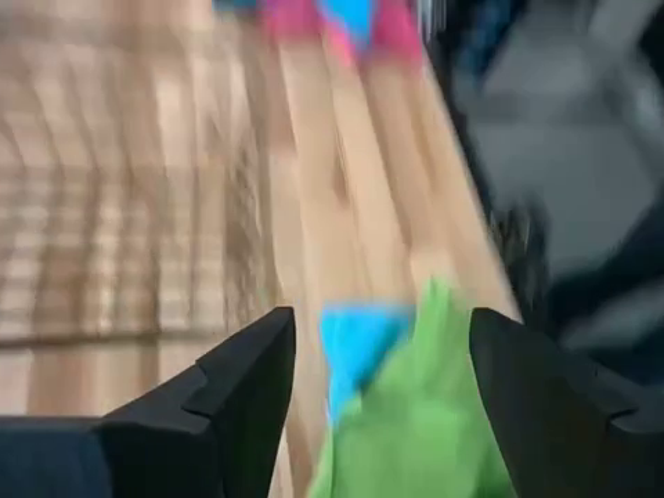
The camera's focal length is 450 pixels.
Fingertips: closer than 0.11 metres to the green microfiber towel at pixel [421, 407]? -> no
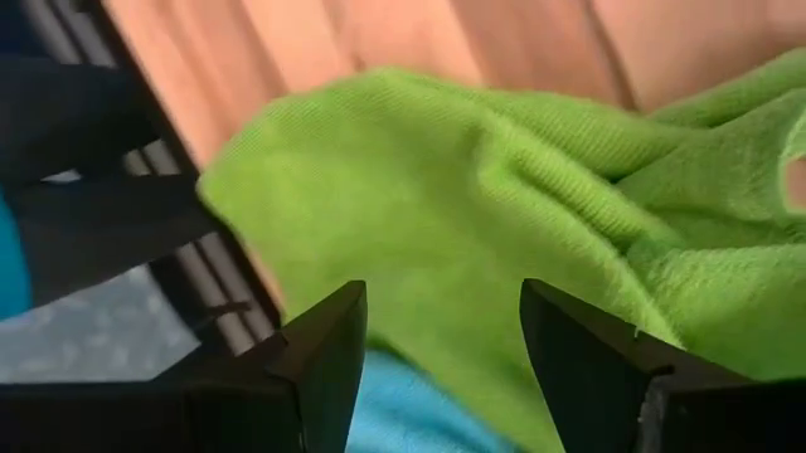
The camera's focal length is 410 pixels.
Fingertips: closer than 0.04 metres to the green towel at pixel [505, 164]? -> no
